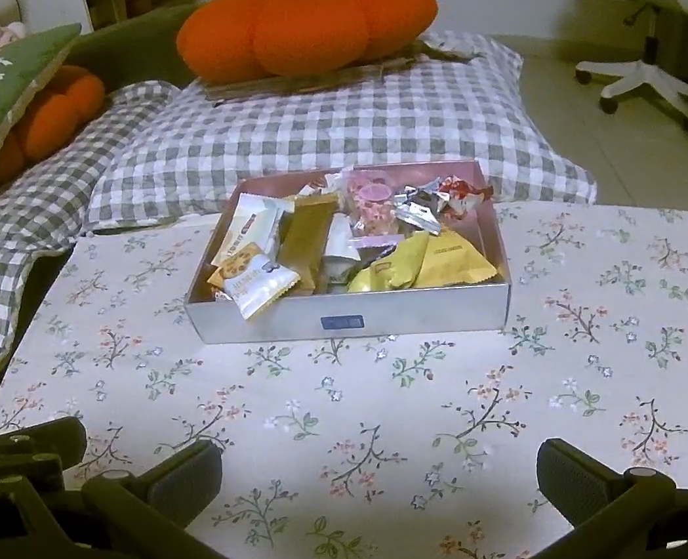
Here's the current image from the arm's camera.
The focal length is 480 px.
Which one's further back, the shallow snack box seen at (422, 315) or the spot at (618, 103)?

The spot at (618, 103)

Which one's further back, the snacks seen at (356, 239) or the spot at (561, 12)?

The spot at (561, 12)

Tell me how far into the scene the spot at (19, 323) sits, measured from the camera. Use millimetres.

Approximately 434 mm

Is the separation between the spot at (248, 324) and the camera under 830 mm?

Yes

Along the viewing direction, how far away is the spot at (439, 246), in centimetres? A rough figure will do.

Approximately 38 cm

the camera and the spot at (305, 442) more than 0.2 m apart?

Yes

